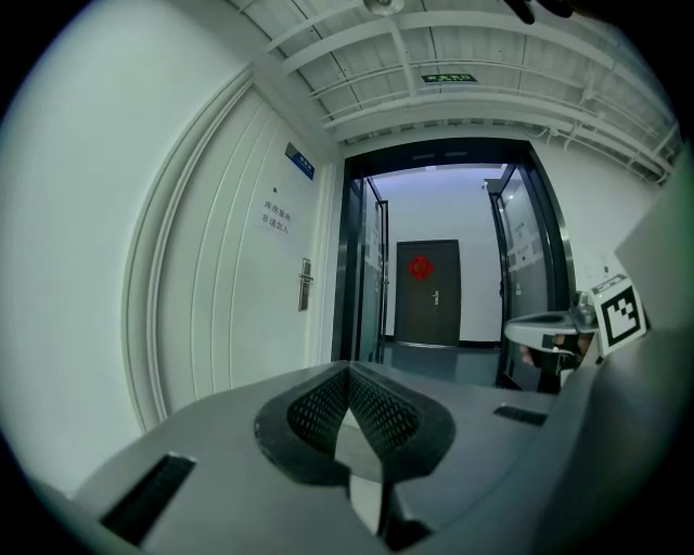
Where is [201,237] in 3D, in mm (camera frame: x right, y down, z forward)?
(-540, -151, 487)

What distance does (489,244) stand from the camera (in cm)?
303.8

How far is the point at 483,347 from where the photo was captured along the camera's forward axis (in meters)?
2.79

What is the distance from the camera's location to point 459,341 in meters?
3.03

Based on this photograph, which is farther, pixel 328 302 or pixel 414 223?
pixel 414 223

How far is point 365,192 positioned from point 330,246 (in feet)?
2.62

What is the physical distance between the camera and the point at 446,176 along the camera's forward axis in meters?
3.61

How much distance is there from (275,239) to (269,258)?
0.12 meters

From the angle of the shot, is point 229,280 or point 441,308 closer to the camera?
point 229,280

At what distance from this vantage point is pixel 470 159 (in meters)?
1.18

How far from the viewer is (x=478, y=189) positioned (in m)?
3.24

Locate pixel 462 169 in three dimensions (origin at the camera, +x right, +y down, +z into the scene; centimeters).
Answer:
(321.2, -298.6, 344.3)

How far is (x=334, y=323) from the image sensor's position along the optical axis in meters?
1.29

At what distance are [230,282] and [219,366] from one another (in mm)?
356

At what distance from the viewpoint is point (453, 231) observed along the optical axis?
3.40 meters

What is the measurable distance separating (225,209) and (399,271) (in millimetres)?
3659

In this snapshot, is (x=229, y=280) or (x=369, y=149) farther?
(x=369, y=149)

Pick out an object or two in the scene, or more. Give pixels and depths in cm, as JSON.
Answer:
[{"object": "red ornament", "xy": [420, 267], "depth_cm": 358.9}, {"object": "dark door", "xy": [426, 295], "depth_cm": 344.7}]
